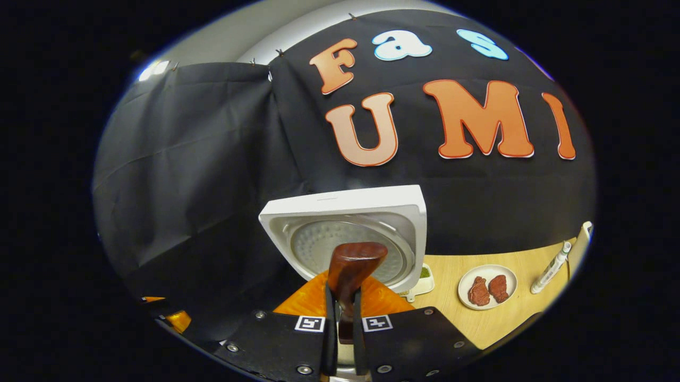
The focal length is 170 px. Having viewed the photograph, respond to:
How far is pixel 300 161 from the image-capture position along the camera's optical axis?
0.891 m

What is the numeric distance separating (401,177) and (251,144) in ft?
2.288

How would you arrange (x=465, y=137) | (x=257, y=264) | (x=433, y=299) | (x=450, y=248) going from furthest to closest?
(x=257, y=264)
(x=450, y=248)
(x=465, y=137)
(x=433, y=299)

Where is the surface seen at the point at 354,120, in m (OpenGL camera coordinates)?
(0.052, 0.339, -0.630)

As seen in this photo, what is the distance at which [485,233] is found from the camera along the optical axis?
472mm

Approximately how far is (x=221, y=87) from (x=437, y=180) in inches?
44.37

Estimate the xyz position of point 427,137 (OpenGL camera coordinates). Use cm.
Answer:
(29.5, 22.2, -49.8)

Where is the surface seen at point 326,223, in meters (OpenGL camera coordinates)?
(-0.017, -0.039, -0.205)

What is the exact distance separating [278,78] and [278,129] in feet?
1.253

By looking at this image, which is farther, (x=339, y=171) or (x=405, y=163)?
(x=339, y=171)

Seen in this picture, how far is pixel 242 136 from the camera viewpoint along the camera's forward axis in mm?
673

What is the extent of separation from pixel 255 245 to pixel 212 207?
0.284m

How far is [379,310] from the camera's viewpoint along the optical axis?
0.077 metres

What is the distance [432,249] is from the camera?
0.629 m

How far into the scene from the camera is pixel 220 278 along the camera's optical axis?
1.742ft

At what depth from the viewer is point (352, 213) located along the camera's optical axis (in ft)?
0.577

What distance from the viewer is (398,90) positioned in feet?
1.576

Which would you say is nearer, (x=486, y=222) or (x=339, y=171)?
(x=486, y=222)

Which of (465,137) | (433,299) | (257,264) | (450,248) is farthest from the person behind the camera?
(257,264)

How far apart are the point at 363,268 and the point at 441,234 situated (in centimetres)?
65.2

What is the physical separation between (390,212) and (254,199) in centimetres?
71.1

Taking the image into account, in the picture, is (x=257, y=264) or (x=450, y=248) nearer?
(x=450, y=248)

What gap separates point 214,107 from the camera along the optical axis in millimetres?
544
